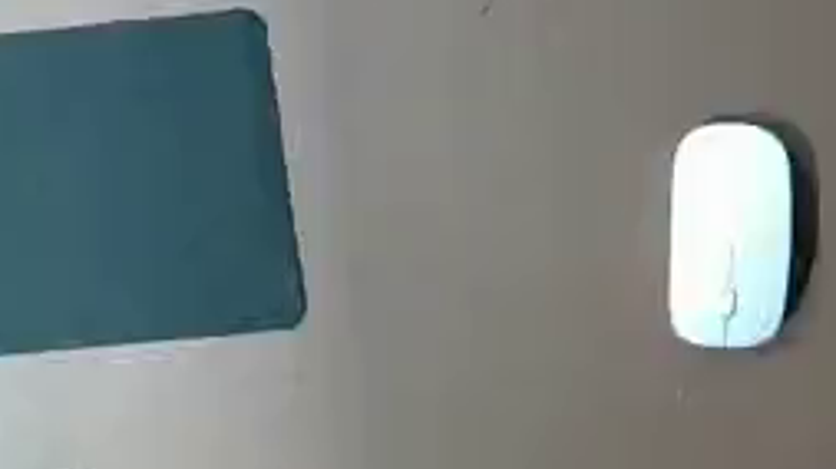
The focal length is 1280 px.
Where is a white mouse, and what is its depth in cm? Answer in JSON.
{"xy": [731, 176], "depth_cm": 61.4}
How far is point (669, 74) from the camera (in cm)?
62.6
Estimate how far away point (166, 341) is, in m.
0.65
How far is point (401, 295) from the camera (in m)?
0.64
